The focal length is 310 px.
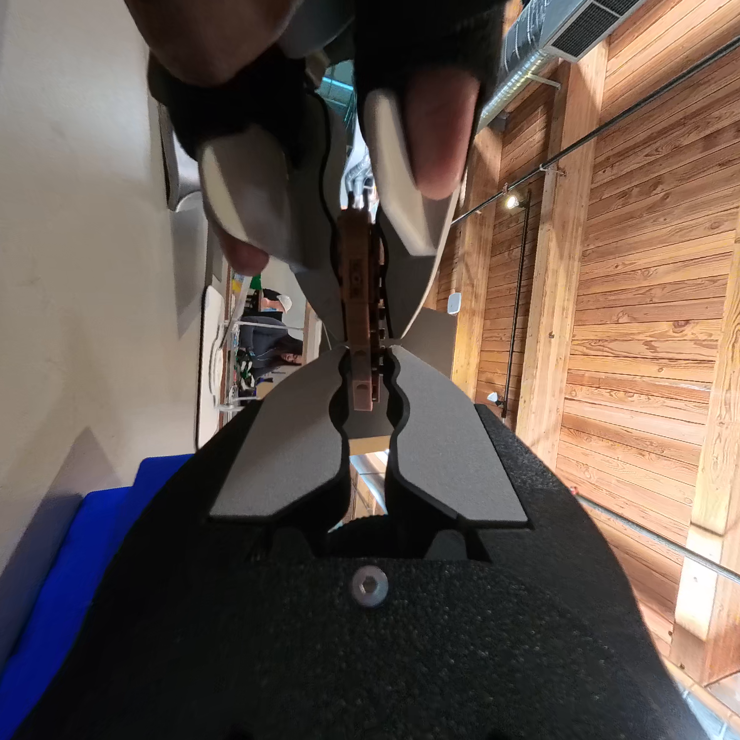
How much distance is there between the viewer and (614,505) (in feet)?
7.600

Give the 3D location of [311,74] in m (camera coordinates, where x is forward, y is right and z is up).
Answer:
(0.110, -0.021, 0.105)

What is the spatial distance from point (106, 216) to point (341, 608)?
0.213 meters

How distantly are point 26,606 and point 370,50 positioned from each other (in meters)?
0.221

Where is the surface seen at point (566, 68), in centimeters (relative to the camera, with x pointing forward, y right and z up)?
(255.5, 161.9, 247.8)

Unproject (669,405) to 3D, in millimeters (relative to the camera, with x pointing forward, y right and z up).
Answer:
(2041, 1970, -234)

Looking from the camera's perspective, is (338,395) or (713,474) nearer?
(338,395)

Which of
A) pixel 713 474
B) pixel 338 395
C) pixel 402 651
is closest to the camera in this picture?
pixel 402 651

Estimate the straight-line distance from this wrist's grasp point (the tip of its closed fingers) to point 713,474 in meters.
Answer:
2.297

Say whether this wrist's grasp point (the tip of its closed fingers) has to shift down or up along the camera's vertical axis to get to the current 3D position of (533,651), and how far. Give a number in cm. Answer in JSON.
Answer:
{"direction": "down", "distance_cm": 4.8}

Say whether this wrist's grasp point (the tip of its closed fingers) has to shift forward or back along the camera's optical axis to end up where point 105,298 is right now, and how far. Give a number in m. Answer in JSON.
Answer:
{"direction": "forward", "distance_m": 0.024}

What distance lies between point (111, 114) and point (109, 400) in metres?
0.153

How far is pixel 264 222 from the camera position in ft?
0.324

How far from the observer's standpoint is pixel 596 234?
8.515 feet

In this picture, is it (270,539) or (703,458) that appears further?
(703,458)

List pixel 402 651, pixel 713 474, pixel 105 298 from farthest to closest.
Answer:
pixel 713 474 > pixel 105 298 > pixel 402 651

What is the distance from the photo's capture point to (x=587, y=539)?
0.201ft

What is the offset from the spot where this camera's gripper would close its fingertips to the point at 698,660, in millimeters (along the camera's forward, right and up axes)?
(1435, 1670, -1484)

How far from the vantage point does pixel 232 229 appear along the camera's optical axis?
0.089 m

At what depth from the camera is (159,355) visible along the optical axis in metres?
0.254

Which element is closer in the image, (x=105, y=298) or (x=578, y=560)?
(x=578, y=560)

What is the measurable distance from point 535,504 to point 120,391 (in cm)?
22.7

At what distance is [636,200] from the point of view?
2.322 m

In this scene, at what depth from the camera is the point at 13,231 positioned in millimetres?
107

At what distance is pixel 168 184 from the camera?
25.0 cm

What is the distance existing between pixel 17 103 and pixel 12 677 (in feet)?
0.652

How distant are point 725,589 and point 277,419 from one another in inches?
101.35
